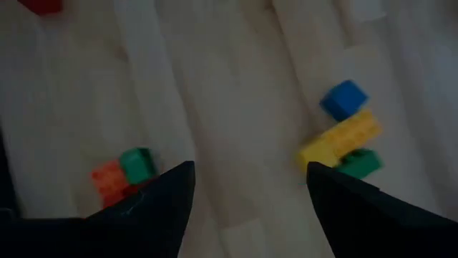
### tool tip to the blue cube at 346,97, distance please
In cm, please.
Approximately 18.1 cm

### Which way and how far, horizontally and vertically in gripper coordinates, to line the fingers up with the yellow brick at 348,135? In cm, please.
11.5 cm to the right, then 3.7 cm down

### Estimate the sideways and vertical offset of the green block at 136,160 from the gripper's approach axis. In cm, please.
10.3 cm to the left, then 5.0 cm down

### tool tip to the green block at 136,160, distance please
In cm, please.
Approximately 15.5 cm

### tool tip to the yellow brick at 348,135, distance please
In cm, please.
Approximately 18.0 cm

